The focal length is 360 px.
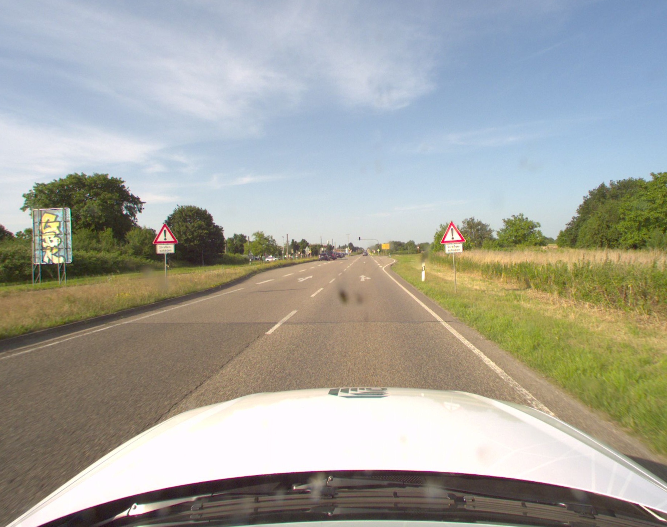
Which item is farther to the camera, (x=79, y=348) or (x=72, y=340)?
(x=72, y=340)

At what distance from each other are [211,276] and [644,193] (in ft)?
181

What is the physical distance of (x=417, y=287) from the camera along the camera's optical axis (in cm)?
1452

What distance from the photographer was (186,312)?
961cm

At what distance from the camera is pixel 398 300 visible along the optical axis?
1117cm

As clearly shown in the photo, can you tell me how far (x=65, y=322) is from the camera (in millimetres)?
7822

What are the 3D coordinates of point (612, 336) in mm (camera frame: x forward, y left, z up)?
(5868, -4739, -1224)

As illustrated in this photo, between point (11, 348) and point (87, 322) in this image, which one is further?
point (87, 322)

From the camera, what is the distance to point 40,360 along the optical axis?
552 cm

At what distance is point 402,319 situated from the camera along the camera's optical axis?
7.97 meters

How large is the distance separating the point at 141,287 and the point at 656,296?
584 inches

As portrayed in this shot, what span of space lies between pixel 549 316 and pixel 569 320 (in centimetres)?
57

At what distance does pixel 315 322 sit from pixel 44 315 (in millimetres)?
5540

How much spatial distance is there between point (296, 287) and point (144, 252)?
46844 millimetres

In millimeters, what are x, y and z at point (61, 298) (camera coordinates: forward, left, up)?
(9066, 6517, -824)

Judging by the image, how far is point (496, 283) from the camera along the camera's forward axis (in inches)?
598

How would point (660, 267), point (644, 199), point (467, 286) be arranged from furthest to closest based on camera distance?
point (644, 199) → point (467, 286) → point (660, 267)

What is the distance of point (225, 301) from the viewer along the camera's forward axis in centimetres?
1159

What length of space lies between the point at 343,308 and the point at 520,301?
16.4 ft

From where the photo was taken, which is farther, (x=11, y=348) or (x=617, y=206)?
(x=617, y=206)

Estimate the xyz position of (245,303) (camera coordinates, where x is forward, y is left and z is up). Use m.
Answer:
(11.17, 2.65, -1.19)

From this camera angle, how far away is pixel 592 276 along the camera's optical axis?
35.9 ft

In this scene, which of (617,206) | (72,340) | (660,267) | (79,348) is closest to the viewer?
(79,348)
